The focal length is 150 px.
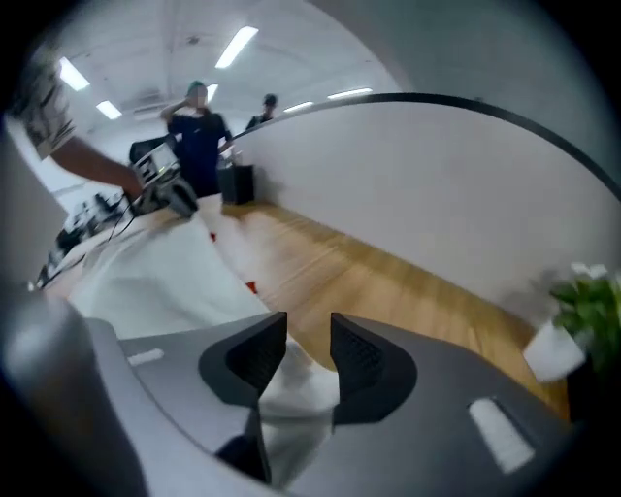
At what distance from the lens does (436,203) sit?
159mm

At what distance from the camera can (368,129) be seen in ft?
0.611

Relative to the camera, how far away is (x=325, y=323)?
0.423 feet

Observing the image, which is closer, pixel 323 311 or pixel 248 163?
pixel 323 311

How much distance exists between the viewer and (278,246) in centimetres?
24.4

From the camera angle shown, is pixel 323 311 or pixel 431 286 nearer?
pixel 323 311

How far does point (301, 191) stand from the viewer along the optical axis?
1.129ft

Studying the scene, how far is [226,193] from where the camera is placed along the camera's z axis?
0.434 m

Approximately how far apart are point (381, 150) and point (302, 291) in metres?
0.227

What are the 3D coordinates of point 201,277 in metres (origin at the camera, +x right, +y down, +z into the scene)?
(-0.143, 0.046, 0.163)

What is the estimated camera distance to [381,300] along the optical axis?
15.2 centimetres

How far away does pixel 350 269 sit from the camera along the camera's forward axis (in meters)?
0.199

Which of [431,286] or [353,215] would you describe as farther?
[353,215]

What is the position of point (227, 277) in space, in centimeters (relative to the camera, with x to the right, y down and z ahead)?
(-10.5, 4.4, 16.8)

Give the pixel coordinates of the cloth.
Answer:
(154, 281)

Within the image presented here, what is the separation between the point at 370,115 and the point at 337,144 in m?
0.076

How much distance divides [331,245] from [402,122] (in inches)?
8.59

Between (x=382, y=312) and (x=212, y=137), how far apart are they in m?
1.365
